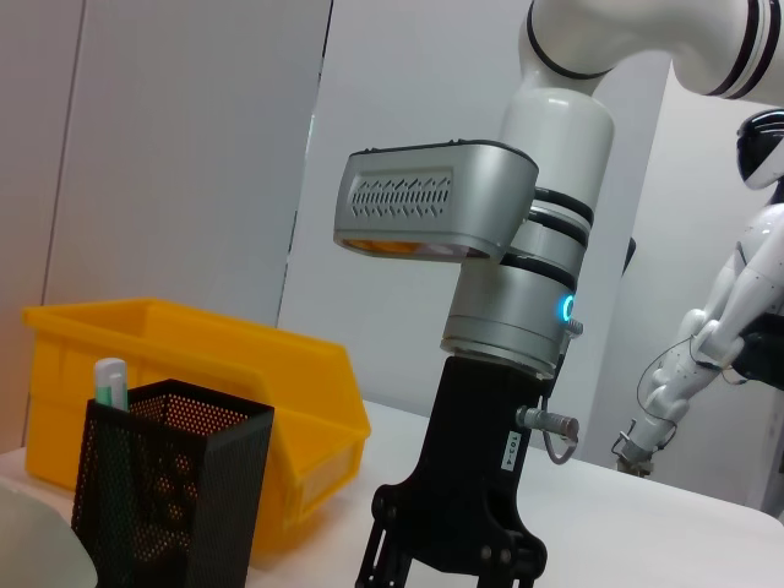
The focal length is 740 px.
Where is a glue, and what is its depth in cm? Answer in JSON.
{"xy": [112, 381], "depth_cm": 38.4}
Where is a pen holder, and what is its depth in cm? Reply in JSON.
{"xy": [173, 484], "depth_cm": 36.3}
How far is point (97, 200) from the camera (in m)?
0.594
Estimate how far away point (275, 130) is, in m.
0.841
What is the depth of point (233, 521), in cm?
40.0
